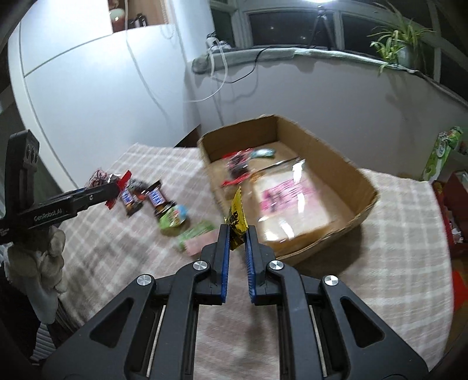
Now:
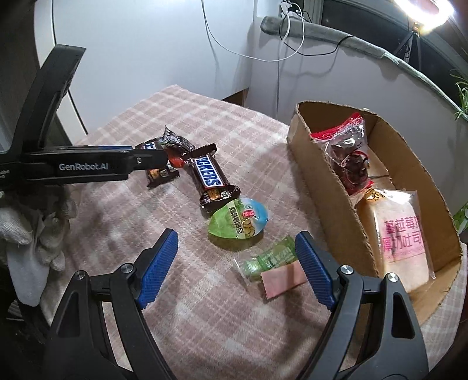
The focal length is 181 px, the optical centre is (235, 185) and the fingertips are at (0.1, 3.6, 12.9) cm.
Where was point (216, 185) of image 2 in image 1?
[160, 203]
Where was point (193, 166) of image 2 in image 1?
[148, 197]
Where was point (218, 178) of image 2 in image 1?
[162, 198]
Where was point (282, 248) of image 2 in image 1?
[199, 228]
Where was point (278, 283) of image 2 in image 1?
[196, 246]
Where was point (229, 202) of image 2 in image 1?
[168, 210]
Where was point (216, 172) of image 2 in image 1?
[161, 195]
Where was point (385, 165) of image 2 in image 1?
[293, 151]
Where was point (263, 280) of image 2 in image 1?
[187, 246]
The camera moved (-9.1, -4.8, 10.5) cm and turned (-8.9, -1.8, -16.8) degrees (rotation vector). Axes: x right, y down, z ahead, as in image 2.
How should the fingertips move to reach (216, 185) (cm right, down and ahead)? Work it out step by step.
Match in image 1: (160, 203)
Lens distortion: too large to triangulate
Depth: about 17.0 cm
Right of the camera = (x - centre x) * depth / focal length = (216 - 235) * 17.0 / 181 = -1.8 cm
Down from the camera = (y - centre y) * depth / focal length = (185 - 185) * 17.0 / 181 = 0.0 cm
From the fingertips = (right, down, depth) - fingertips = (-1.8, 0.0, 17.0) - (0.1, 3.6, 12.9) = (-1.9, -3.6, 4.1) cm
If I closed now, would that point be between the fingertips? no
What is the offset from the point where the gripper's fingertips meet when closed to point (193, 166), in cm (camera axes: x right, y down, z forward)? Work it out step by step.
Match in image 1: (148, 197)
Lens distortion: too large to triangulate
Depth: about 18.7 cm
Right of the camera = (x - centre x) * depth / focal length = (193 - 235) * 18.7 / 181 = -4.3 cm
Down from the camera = (y - centre y) * depth / focal length = (166 - 185) * 18.7 / 181 = -2.0 cm
From the fingertips = (right, down, depth) - fingertips = (-4.3, -2.0, 18.7) - (0.1, 3.6, 12.9) = (-4.4, -5.6, 5.8) cm
If I closed now, would that point be between the fingertips? no
